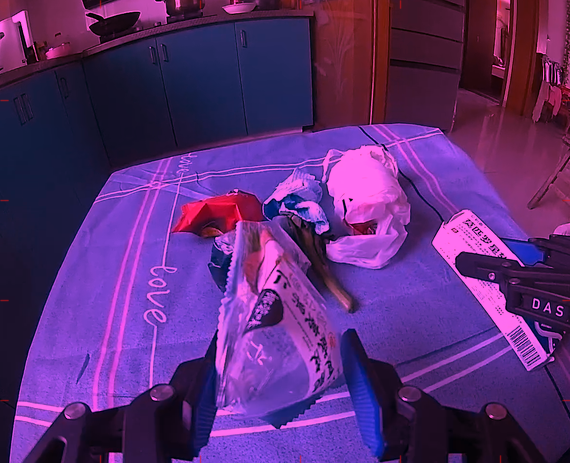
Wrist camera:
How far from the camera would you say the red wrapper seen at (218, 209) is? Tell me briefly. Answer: That's 272 millimetres.
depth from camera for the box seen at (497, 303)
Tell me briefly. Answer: 175 millimetres, roughly.
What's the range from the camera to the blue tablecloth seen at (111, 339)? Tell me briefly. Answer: Roughly 195 millimetres from the viewpoint.
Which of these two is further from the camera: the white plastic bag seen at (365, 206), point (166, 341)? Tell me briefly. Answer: The white plastic bag seen at (365, 206) is further away.
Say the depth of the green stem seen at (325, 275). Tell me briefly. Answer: Depth: 227 millimetres.
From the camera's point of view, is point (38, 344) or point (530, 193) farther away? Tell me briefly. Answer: The more distant is point (530, 193).
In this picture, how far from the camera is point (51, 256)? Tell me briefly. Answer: 782 millimetres, roughly.
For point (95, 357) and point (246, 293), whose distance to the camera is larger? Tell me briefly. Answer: The more distant is point (95, 357).
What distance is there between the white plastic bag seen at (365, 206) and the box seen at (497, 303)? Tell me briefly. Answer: I get 128 millimetres.
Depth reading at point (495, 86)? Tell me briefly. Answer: About 3666 millimetres.
